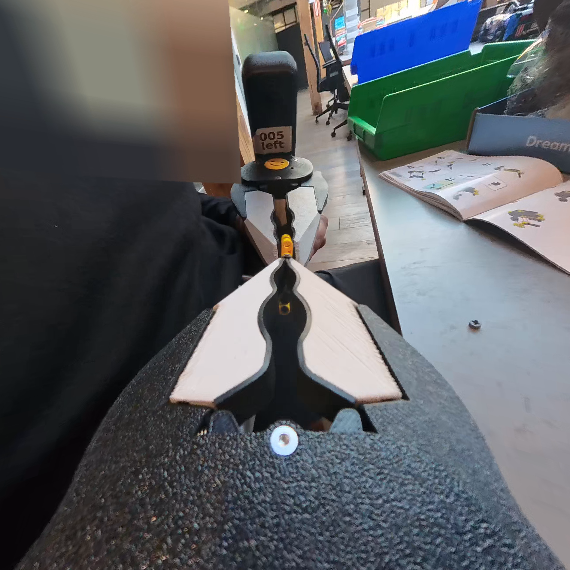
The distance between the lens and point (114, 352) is seventeen centimetres.
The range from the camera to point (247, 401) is seven centimetres.
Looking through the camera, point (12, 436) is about twelve centimetres away.
